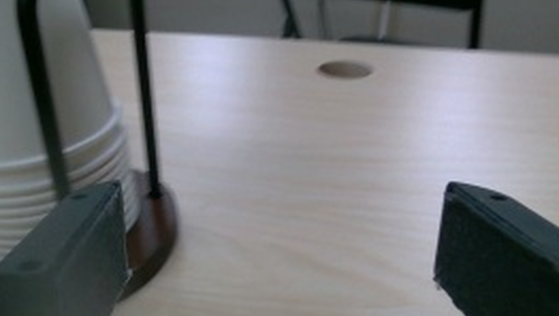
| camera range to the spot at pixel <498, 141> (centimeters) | 31.8 |
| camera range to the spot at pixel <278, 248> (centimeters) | 22.0 |
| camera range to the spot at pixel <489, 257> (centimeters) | 8.5 |
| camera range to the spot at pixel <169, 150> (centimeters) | 30.1 |
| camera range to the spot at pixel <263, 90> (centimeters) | 39.3 |
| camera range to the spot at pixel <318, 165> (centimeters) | 28.7 |
